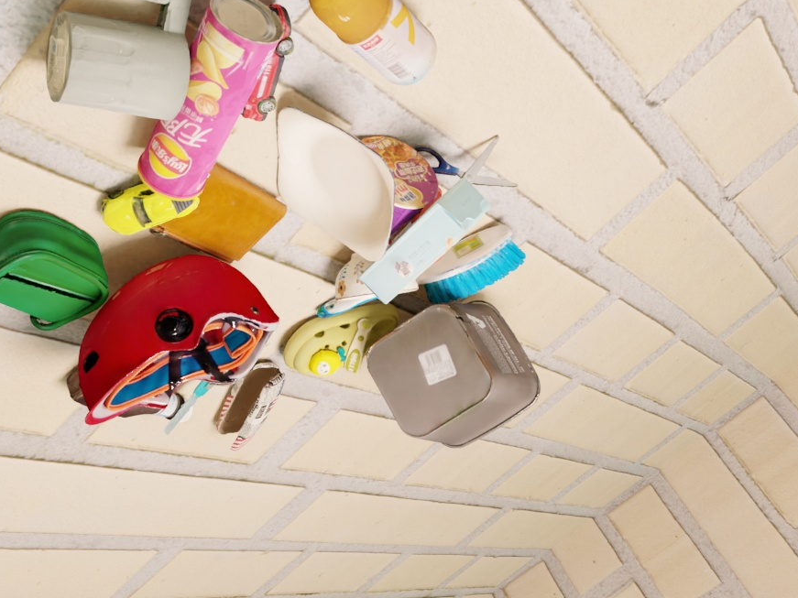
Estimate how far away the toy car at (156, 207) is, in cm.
89.2
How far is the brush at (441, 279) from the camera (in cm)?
124.0
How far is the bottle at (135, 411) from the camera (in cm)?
113.4
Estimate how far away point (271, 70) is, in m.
0.802
